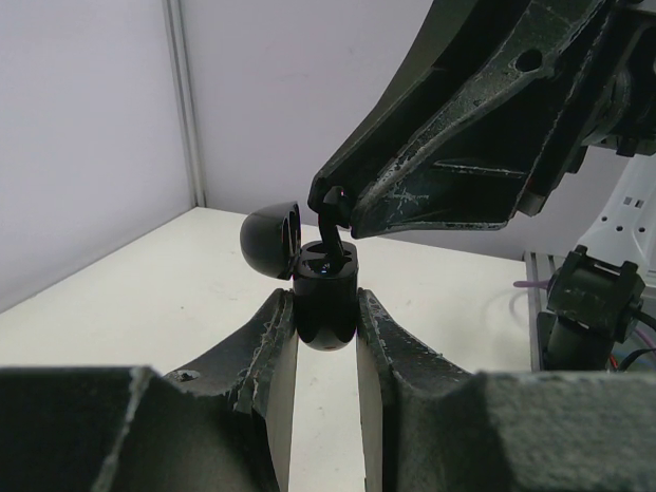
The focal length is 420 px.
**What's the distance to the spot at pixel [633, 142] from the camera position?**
25.1 centimetres

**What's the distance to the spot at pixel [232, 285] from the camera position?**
65.6 centimetres

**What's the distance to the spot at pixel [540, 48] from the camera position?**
13.6 centimetres

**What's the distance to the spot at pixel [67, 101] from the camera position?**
65.2 centimetres

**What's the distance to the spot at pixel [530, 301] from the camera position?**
62.0 centimetres

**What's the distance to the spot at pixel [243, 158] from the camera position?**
91.1 centimetres

